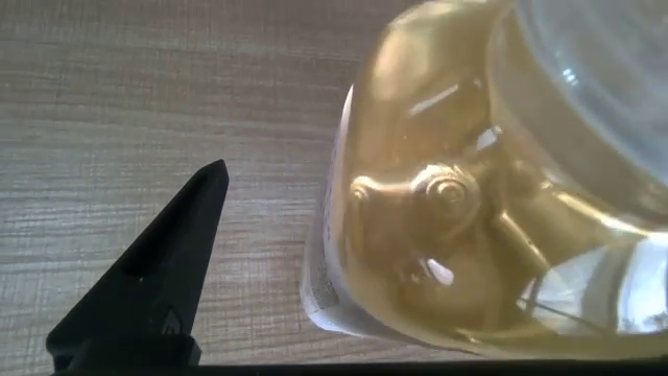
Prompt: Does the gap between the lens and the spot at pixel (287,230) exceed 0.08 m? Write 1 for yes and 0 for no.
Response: 1

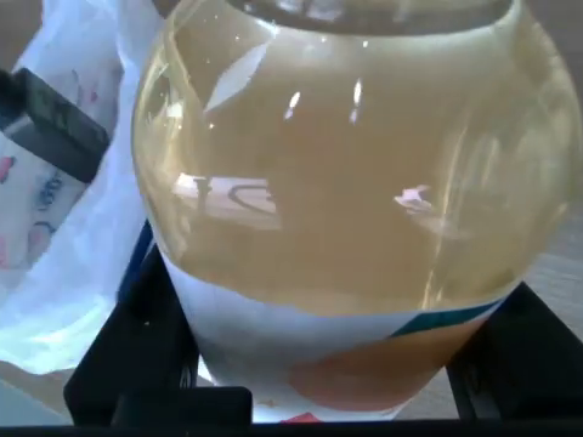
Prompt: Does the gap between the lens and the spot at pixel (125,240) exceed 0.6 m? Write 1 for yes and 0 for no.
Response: 0

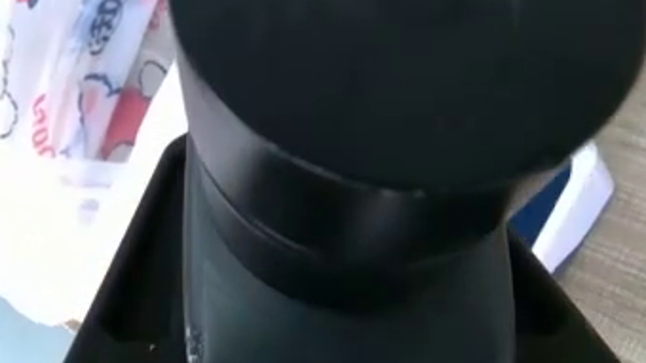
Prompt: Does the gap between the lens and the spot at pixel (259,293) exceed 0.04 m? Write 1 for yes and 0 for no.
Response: 1

